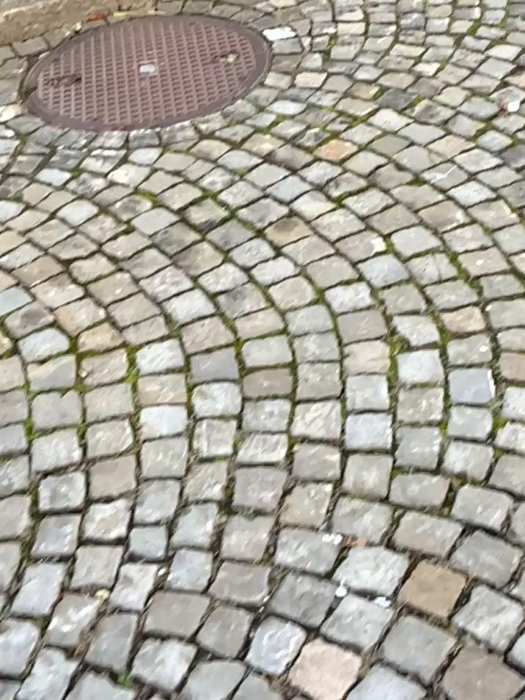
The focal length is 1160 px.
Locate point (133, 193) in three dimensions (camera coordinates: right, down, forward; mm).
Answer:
(-324, -390, 2893)

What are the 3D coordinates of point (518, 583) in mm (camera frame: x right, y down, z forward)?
(404, 369, 1865)

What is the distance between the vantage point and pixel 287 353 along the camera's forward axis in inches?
92.8

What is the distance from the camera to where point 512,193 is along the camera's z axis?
2.75 metres

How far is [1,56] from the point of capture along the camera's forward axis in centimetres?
364

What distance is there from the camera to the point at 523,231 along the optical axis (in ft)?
8.61

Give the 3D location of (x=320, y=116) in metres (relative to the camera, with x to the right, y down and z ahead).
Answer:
(0.16, -0.63, 3.13)

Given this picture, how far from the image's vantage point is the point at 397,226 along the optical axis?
8.78 ft

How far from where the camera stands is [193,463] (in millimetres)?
2143

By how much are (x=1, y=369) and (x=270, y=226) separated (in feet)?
2.35

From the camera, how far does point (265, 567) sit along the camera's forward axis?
6.37 feet

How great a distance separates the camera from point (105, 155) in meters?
3.06

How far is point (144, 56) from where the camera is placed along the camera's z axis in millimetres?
3499

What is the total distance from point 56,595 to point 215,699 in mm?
344
